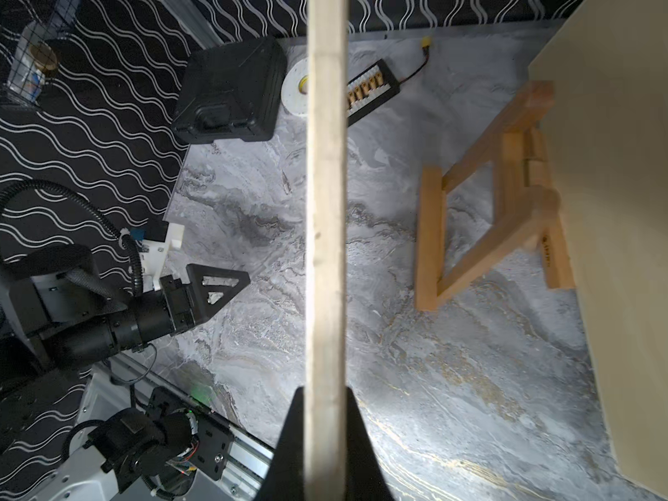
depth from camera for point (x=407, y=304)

~43 cm

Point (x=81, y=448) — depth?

~37 cm

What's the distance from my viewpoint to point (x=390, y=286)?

~44 cm

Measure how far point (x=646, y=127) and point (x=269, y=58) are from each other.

~56 cm

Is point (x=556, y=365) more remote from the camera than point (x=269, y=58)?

No

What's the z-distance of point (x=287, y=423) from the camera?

~8 cm

